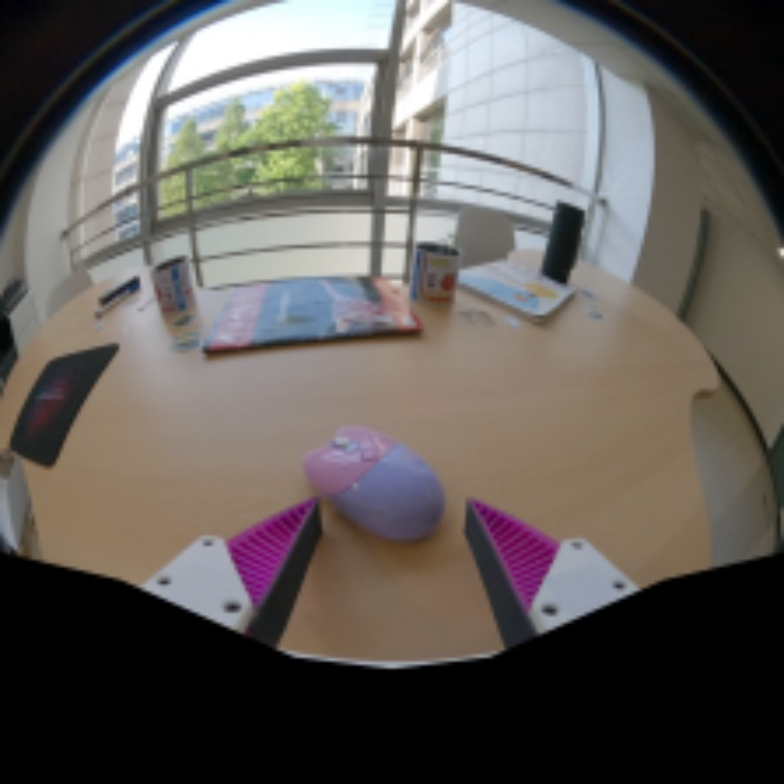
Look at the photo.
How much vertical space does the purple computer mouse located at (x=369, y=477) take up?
3.7 centimeters
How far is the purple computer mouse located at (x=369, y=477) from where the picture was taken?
18.1 centimeters
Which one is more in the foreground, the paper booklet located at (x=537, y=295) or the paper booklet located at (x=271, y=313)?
the paper booklet located at (x=271, y=313)
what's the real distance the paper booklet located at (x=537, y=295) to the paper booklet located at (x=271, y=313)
47.1 centimeters
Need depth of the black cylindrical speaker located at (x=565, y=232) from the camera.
57.1 centimeters
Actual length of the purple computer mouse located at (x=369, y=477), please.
9.2 centimeters
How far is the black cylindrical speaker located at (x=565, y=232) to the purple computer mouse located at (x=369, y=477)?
72.0 centimeters
